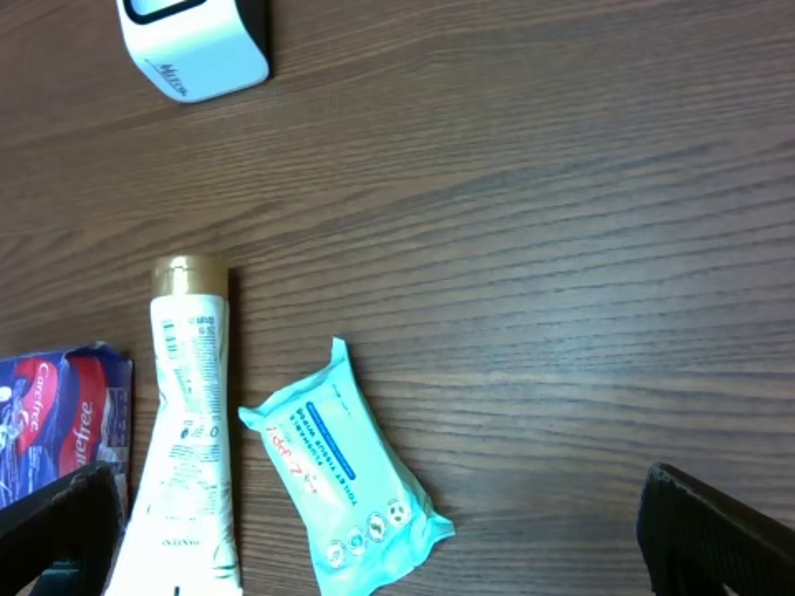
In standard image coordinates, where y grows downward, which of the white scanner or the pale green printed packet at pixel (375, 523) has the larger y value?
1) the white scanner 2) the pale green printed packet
2
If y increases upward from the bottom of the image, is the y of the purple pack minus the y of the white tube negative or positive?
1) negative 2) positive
2
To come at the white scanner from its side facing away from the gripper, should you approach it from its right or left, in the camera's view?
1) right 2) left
2
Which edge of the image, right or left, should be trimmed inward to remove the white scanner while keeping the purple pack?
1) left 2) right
2
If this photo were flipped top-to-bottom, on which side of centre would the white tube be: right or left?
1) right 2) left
2
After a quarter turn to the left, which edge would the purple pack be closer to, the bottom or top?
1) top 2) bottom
2
